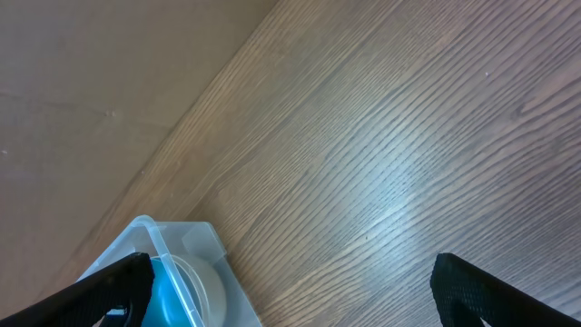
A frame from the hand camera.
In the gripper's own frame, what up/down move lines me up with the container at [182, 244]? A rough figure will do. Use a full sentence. In the gripper frame, the vertical correction needed to align with the container at [182, 244] is 0.25 meters down.
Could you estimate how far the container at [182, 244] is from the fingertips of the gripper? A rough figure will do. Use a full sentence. Measured at the fingertips, my distance to the container at [182, 244] is 0.43 meters.
